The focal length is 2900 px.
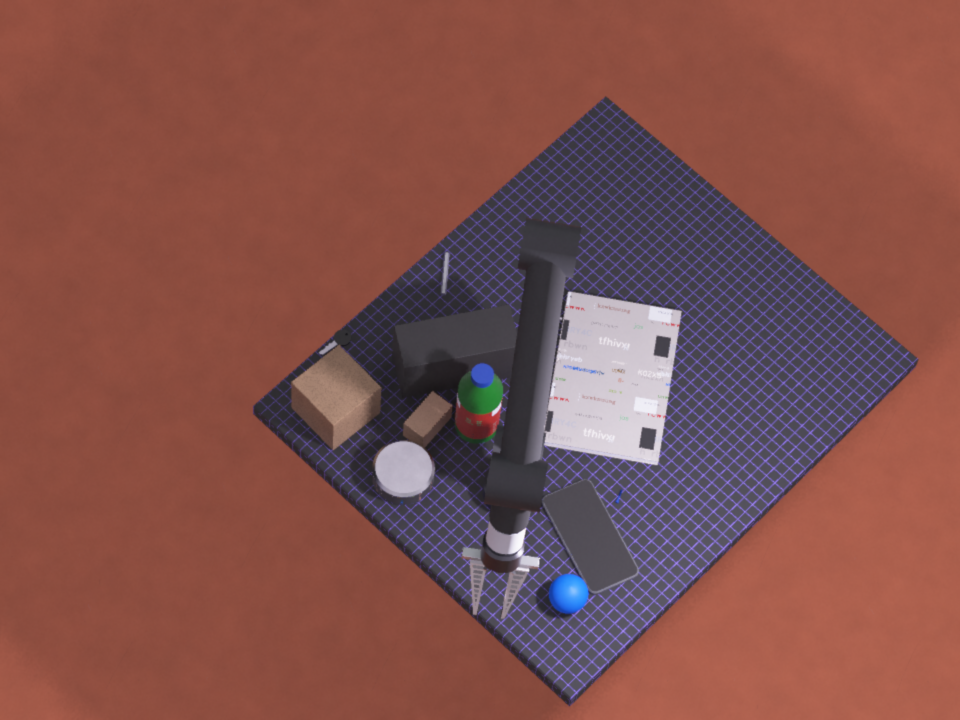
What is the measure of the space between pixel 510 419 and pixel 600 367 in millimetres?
691

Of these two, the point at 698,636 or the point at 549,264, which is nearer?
the point at 549,264

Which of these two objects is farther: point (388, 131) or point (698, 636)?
point (388, 131)

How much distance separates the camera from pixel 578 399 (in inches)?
158.15

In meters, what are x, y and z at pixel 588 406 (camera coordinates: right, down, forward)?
(0.150, 0.064, 4.013)

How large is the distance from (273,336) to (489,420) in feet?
3.523

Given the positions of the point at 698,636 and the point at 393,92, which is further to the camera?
the point at 393,92

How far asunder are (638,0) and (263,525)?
1236mm

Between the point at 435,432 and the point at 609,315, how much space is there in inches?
12.10

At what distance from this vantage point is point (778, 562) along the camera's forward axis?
4.799m

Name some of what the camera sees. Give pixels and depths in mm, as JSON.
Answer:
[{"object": "bottle", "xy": [478, 404], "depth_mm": 3890}, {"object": "ball", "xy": [568, 593], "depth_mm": 3846}]

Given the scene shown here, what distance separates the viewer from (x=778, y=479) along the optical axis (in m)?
3.992

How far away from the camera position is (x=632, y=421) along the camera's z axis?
4.006 metres

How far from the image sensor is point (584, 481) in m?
3.966

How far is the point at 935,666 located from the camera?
4.731 metres

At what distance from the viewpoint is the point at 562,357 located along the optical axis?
13.270ft

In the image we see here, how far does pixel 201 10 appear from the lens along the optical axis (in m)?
5.220

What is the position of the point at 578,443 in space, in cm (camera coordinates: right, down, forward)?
(13.6, 11.5, 398.7)
